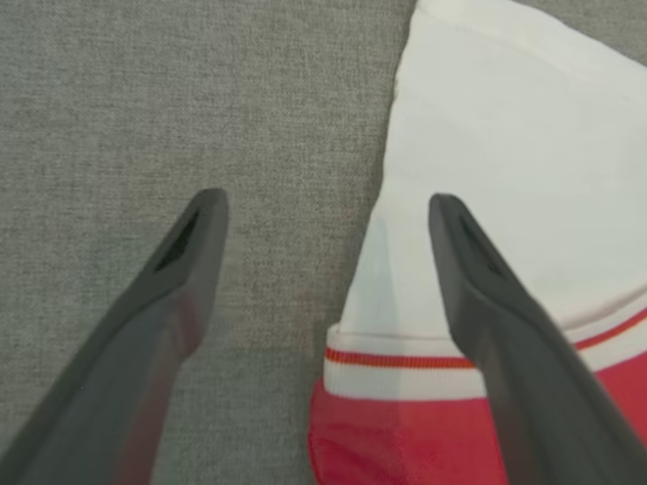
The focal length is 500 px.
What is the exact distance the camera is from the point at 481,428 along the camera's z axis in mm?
141

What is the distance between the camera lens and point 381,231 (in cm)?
13.7

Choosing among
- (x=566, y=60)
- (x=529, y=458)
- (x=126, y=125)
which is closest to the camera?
(x=529, y=458)

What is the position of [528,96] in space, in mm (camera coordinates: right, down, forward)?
(65, -46, 158)

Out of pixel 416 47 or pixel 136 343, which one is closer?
pixel 136 343

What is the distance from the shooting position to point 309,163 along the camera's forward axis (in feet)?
0.473

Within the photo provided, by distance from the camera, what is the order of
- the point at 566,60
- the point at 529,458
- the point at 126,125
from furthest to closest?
the point at 566,60
the point at 126,125
the point at 529,458

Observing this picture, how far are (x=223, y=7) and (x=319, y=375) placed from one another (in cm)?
11.0

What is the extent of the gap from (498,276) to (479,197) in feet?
0.242

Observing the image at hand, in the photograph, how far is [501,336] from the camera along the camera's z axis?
2.96 inches

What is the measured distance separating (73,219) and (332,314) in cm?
7.5

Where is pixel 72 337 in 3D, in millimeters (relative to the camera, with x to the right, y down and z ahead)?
(-65, 24, 131)

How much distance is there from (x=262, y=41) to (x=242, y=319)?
8.1cm

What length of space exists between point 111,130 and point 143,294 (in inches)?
2.85

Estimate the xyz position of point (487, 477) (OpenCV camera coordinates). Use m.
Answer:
(0.043, 0.061, 0.141)

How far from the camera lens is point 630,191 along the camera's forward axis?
16.2cm

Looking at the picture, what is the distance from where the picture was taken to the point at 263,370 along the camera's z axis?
0.140 metres

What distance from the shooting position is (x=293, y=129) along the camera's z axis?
144 mm

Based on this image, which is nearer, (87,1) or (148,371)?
(148,371)

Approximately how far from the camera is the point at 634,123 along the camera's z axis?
0.541ft

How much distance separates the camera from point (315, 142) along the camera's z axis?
0.145 metres

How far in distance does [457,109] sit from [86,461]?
0.430ft
